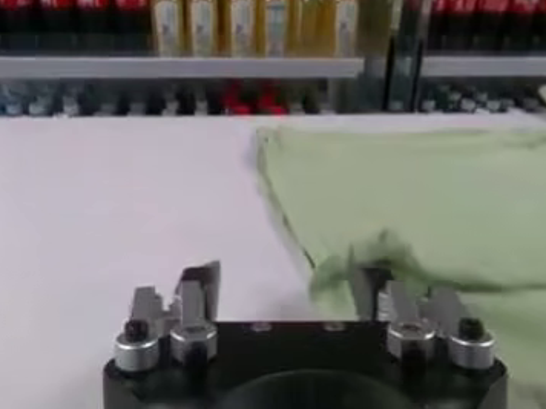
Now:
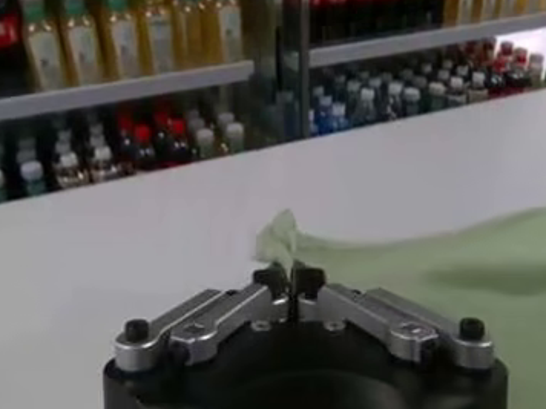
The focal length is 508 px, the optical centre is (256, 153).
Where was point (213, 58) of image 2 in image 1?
[324, 51]
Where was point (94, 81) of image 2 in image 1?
[206, 55]
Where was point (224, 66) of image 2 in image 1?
[334, 60]
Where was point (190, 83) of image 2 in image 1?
[298, 72]
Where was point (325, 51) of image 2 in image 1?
[442, 61]
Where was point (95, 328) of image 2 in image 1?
[146, 223]
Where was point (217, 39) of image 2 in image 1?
[330, 31]
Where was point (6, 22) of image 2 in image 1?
out of view
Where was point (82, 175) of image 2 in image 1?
hidden
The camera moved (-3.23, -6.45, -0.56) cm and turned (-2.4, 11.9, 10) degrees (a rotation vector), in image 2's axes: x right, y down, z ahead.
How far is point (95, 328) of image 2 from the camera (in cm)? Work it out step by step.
Match in image 1: (146, 223)
Lens distortion: small
Without the rotation = (146, 223) rotated by (2.4, -11.9, -10) degrees = (43, 234)
Disparity in y = 234 - 328 = -94 px
Pixels from centre = 234 - 153 = 81 px
Depth = (focal length * move down - pixels from centre * move ahead) / disparity = (508 * (-6.45) - 81 * (-0.56)) / (-94) = (-3276.6 - (-45.36)) / (-94) = -3231.24 / (-94) = 34.4 cm
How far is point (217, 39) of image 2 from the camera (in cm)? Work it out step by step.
Match in image 1: (330, 31)
Lens distortion: small
Without the rotation = (330, 31) rotated by (2.4, -11.9, -10) degrees = (200, 7)
Disparity in y = 7 - 39 = -32 px
Pixels from centre = 7 - 153 = -146 px
Depth = (focal length * move down - pixels from centre * move ahead) / disparity = (508 * (-6.45) - (-146) * (-0.56)) / (-32) = (-3276.6 - 81.76) / (-32) = -3358.36 / (-32) = 104.9 cm
